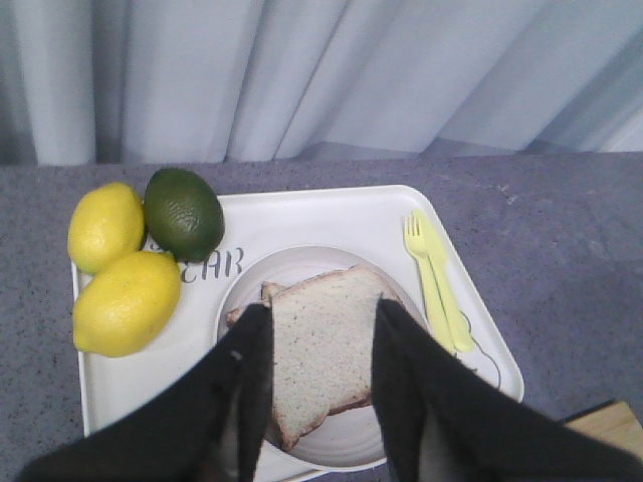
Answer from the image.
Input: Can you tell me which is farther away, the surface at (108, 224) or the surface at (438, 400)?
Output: The surface at (108, 224), I'd say.
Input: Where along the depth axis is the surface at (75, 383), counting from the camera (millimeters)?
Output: The camera is 360 millimeters from the surface at (75, 383).
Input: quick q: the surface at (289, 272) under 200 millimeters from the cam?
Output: nope
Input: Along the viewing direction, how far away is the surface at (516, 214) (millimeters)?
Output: It's about 634 millimeters away.
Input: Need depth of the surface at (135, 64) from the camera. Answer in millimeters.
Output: 428 millimeters.
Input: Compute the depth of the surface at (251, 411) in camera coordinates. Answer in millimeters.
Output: Around 91 millimeters.
